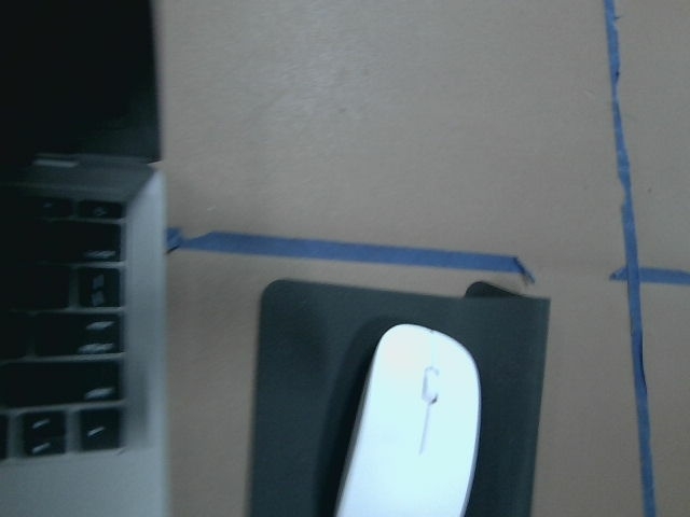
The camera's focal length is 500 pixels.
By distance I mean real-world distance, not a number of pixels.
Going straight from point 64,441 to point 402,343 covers 16.2 cm.
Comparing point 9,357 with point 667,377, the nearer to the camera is point 9,357.
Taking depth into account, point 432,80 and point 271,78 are 9.5 cm apart.
